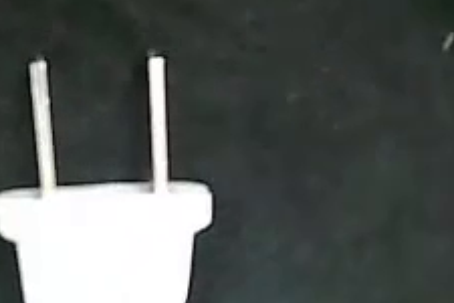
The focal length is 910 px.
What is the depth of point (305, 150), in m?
0.110
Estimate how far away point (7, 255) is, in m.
0.113
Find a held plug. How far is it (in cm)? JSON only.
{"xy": [105, 261], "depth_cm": 10.5}
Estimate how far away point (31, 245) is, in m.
0.105
